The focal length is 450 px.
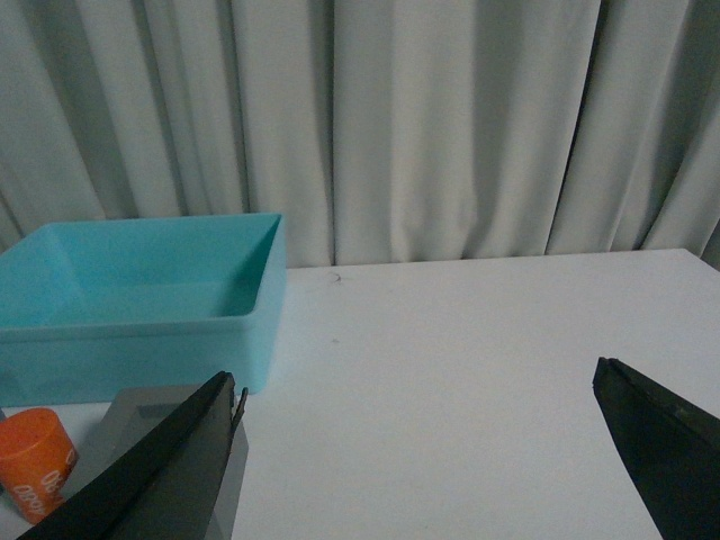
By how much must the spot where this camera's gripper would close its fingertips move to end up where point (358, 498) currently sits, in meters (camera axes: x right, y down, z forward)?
(-0.010, 0.156, 0.256)

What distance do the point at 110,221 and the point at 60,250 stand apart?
0.08 metres

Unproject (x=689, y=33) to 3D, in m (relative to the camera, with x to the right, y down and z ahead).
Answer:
(0.385, -0.284, 0.521)

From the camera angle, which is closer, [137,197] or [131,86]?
[131,86]

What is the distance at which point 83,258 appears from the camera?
23.80 inches

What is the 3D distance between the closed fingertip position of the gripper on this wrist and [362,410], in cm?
35.2

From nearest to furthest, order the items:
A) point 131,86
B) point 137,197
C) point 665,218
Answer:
point 131,86 → point 137,197 → point 665,218

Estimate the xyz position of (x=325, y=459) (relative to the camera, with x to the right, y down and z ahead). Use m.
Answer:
(-0.030, 0.160, 0.388)

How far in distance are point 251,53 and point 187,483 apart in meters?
0.51

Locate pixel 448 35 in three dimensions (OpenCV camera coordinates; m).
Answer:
(0.100, -0.275, 0.510)

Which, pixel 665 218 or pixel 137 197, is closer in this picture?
pixel 137 197

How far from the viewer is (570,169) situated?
605 millimetres

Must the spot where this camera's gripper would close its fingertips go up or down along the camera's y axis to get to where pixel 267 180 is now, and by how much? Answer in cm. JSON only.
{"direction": "up", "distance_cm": 14.6}

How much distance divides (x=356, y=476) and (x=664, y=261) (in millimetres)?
571

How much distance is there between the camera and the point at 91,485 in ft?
0.22

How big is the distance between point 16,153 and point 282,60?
0.35 meters

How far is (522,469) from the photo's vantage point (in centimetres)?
37.6

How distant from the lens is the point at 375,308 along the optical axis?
0.58m

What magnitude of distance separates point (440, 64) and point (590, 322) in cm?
35.9

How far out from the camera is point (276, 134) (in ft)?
1.81

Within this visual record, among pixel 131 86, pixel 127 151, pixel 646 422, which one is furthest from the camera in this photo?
pixel 127 151

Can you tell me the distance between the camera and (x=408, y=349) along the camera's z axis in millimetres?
511

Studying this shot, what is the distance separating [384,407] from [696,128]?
1.784ft

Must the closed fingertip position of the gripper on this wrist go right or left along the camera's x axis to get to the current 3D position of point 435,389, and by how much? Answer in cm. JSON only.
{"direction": "right", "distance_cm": 6.9}

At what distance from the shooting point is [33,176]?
0.56 meters

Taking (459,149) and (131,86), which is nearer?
(131,86)

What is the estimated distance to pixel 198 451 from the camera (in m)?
0.08
